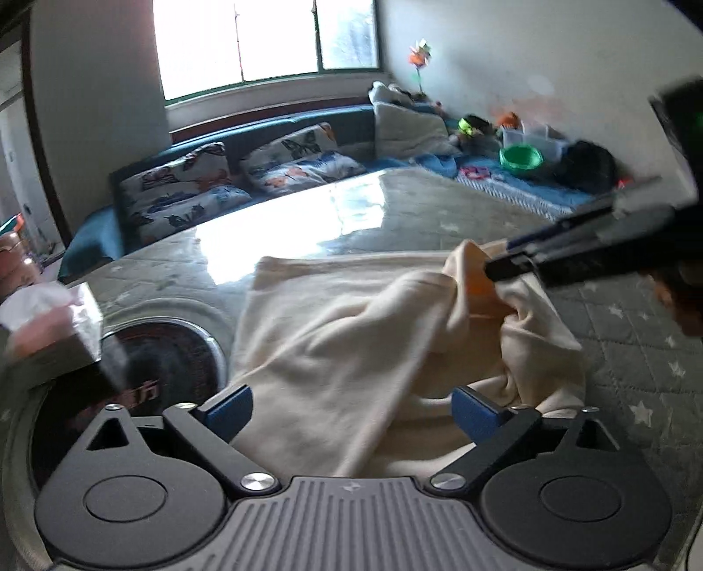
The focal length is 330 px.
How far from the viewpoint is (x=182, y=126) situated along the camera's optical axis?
1863 millimetres

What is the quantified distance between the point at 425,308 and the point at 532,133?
1.99 m

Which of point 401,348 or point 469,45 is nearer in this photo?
point 401,348

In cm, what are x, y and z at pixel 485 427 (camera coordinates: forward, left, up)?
(11.1, -5.0, -4.4)

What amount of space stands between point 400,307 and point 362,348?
0.04 meters

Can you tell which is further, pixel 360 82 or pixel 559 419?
pixel 360 82

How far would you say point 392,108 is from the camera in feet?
6.24

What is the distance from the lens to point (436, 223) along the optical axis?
42.2cm

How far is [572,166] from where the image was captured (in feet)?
4.68

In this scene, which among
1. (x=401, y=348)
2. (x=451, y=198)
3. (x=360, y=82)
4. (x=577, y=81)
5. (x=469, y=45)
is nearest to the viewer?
(x=401, y=348)

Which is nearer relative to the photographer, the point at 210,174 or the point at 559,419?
the point at 559,419

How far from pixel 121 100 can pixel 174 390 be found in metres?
1.92

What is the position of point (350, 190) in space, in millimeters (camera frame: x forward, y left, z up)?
(553, 5, 211)

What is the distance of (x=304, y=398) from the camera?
21.3 cm

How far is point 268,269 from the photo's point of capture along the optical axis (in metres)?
0.36

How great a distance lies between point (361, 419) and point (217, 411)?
0.356 feet

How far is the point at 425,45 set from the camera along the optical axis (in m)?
1.82

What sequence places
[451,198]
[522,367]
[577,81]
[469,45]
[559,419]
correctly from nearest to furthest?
[559,419] → [522,367] → [451,198] → [577,81] → [469,45]

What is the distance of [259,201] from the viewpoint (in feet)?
4.96

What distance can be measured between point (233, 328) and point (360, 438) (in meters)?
0.16

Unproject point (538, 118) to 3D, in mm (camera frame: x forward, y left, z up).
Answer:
(1653, -1232, 1275)

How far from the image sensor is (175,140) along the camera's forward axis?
1.63 meters

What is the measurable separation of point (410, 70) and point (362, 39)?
1.978 ft
